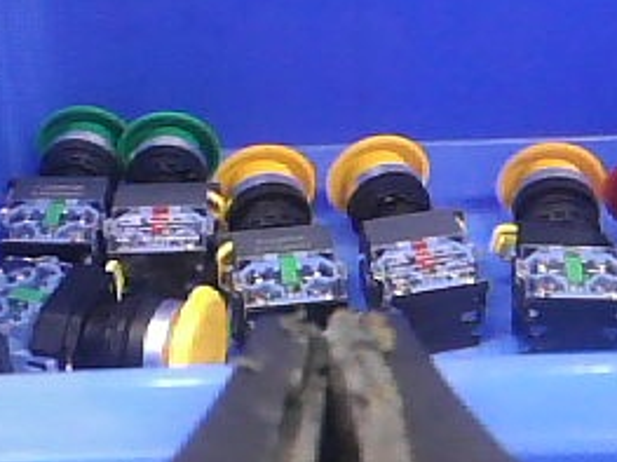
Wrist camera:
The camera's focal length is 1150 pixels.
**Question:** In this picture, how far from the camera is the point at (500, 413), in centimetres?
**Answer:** 13.8

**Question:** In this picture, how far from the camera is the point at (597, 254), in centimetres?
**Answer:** 37.2

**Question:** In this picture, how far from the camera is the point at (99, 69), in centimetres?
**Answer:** 44.3

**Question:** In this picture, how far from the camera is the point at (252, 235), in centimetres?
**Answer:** 37.9

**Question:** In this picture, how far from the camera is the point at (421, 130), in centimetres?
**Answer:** 46.7

